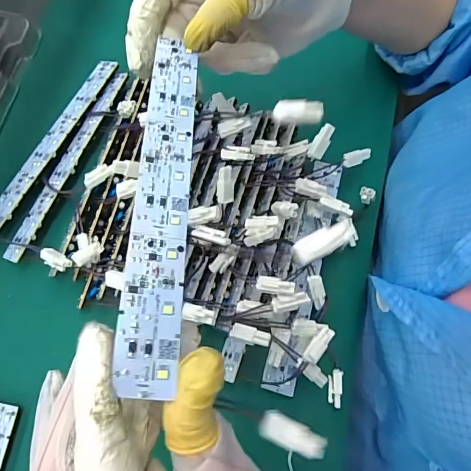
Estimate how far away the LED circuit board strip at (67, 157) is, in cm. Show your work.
Opposite edges: (121, 72), (10, 261)
Actual span ≈ 19.0 cm
Apparent span = √((121 - 10)² + (261 - 72)²) = 219 px
Focal length ≈ 410 px
Distance = focal length · actual span / apparent span = 410 · 19.0 / 219 = 35.6 cm
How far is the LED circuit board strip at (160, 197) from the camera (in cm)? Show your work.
Opposite edges: (171, 40), (142, 400)
Actual span ≈ 16.7 cm
Apparent span = √((171 - 142)² + (400 - 40)²) = 361 px
Distance = focal length · actual span / apparent span = 410 · 16.7 / 361 = 19.0 cm
